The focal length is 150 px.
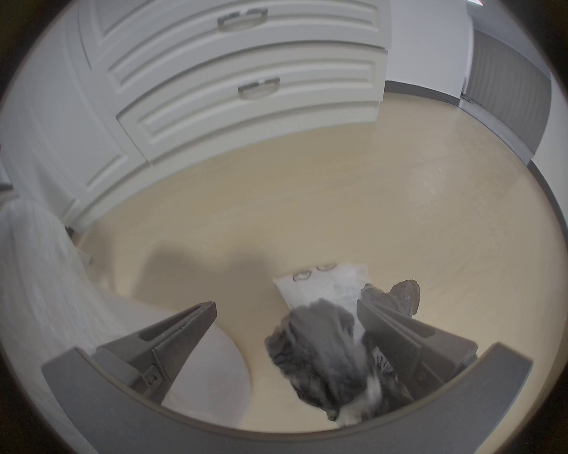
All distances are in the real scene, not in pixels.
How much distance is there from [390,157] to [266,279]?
411 mm

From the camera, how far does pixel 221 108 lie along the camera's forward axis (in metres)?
0.330

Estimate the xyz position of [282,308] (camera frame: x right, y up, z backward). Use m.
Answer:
(-0.002, -0.107, -0.188)

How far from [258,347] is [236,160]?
17.26 inches

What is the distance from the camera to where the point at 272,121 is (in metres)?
0.402

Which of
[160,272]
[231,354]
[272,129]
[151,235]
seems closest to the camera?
[231,354]

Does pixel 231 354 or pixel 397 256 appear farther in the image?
pixel 397 256

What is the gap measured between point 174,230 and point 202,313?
30.7 cm

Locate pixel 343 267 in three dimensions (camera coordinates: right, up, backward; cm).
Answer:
(8.5, -5.6, -20.5)

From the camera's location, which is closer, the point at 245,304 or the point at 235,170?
the point at 245,304

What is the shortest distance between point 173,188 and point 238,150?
23.6cm

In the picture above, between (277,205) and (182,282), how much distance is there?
22.3cm

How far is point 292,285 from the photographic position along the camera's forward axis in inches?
7.99

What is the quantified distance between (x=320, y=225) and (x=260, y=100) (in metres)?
0.371

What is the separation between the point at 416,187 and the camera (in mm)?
261

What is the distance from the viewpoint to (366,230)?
22.9 cm

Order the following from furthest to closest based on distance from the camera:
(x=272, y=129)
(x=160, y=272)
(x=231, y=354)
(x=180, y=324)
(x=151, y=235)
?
1. (x=272, y=129)
2. (x=151, y=235)
3. (x=160, y=272)
4. (x=231, y=354)
5. (x=180, y=324)

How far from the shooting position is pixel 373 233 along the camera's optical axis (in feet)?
0.736

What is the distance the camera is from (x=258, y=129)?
0.417 m

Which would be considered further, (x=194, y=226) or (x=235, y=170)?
(x=235, y=170)

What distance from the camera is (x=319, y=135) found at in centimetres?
42.2

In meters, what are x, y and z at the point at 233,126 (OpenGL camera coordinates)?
(-0.147, 0.296, -0.387)

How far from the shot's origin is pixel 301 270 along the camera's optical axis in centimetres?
21.3
